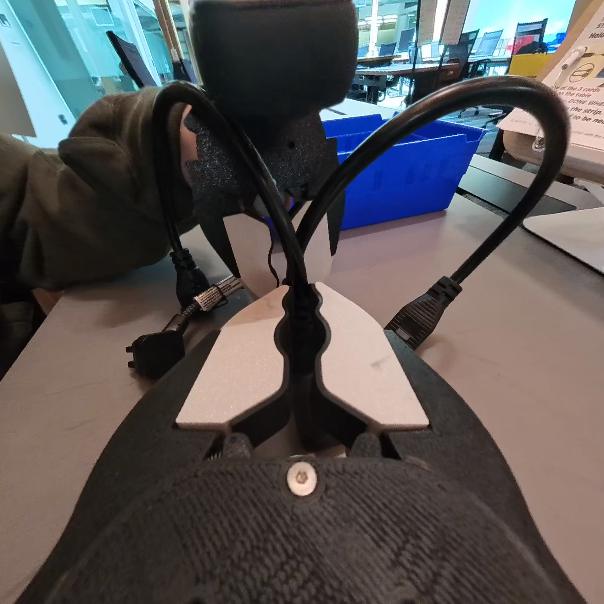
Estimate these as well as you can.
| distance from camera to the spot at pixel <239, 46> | 6.1 cm |
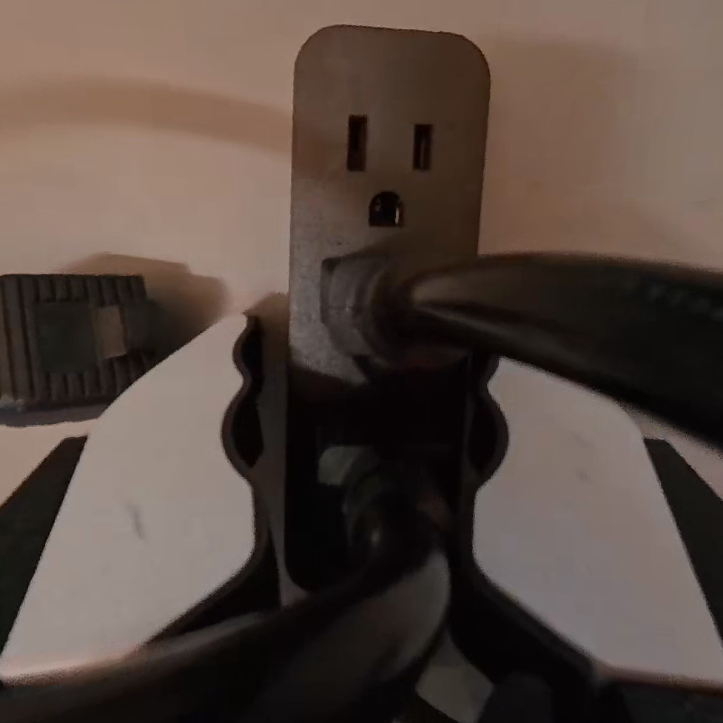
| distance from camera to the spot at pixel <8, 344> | 11.1 cm |
